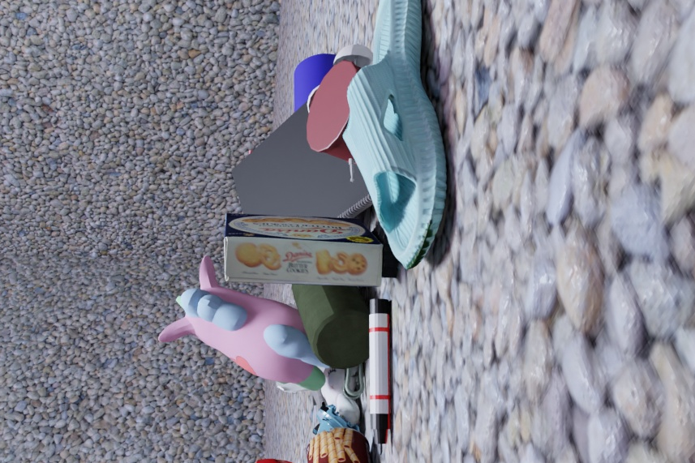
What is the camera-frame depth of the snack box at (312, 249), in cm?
72.7
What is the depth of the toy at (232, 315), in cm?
88.7
